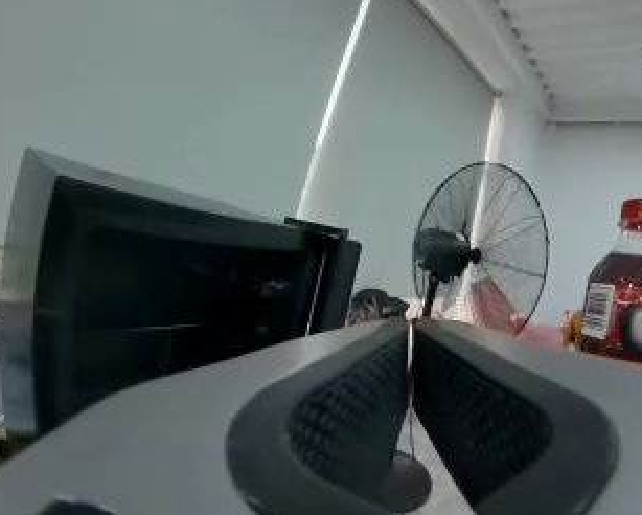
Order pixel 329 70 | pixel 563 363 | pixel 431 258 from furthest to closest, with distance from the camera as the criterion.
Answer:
pixel 329 70 → pixel 431 258 → pixel 563 363

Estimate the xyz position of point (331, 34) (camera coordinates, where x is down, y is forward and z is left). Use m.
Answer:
(-1.117, 1.358, -0.003)

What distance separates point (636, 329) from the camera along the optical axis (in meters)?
0.12

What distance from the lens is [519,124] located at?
2512 millimetres

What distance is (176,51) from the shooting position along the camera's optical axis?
1.03 meters

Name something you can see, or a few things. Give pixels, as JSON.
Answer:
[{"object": "dark box", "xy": [145, 296]}]

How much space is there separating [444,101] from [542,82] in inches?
65.98

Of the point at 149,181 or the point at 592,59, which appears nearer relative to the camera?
the point at 149,181

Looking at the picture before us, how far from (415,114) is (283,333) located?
5.978ft

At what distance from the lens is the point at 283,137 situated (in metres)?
1.41

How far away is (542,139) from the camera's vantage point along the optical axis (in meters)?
2.97

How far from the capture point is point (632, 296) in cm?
12.7

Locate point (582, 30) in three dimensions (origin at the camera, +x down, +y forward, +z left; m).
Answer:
(-1.709, 1.496, -2.046)

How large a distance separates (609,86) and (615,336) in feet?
12.24

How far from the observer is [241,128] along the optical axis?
4.230ft

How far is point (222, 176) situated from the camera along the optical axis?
1311 millimetres

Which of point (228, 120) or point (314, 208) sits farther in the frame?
point (314, 208)

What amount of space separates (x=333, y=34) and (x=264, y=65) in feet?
1.46
